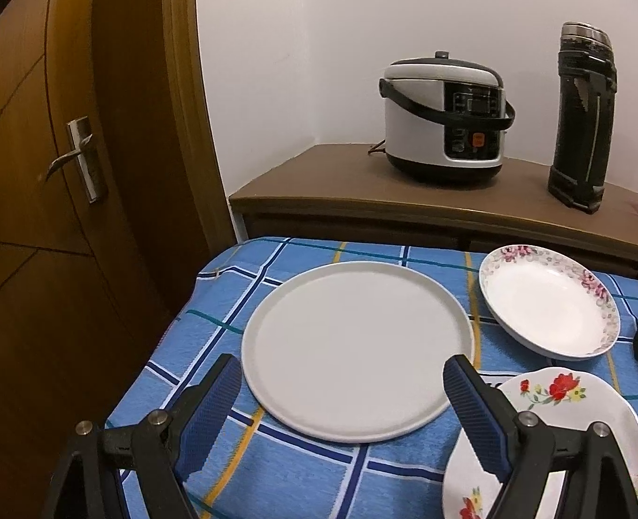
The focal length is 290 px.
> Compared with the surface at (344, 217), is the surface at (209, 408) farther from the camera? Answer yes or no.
No.
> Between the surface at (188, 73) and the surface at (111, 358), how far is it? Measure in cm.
52.1 cm.
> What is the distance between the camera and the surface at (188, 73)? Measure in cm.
31.4 cm.
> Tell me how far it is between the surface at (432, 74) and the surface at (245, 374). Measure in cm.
42.1 cm.
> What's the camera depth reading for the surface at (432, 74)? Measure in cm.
31.7 cm.
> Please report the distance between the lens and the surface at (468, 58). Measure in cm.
50.4 cm.
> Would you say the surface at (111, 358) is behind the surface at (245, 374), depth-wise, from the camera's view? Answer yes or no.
Yes.
